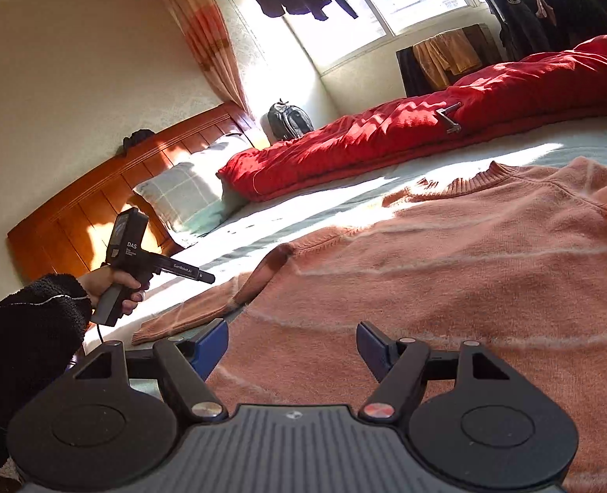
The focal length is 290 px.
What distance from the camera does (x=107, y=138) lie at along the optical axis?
1138 mm

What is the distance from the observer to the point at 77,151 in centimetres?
102.9

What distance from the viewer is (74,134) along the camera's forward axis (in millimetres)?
1019

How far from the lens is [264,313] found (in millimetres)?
359

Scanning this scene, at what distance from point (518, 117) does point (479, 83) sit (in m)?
0.198

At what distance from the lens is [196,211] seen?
1209mm

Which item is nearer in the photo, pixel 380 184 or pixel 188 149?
pixel 380 184

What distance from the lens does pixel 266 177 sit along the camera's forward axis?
112.5 centimetres

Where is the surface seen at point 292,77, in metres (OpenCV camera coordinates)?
(-0.080, -1.436, 2.187)

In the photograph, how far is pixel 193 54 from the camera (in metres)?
1.480

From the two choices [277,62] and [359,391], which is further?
[277,62]

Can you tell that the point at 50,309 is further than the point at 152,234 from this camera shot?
No

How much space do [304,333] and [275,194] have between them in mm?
891

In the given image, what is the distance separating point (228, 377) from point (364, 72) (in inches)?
100.84

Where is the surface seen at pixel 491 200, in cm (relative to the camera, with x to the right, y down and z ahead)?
(24.1, -6.1, 31.7)

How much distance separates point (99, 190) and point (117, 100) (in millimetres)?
545

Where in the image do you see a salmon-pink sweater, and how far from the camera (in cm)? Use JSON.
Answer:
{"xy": [440, 263], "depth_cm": 26.1}

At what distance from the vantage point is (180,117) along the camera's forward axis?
142.3 cm
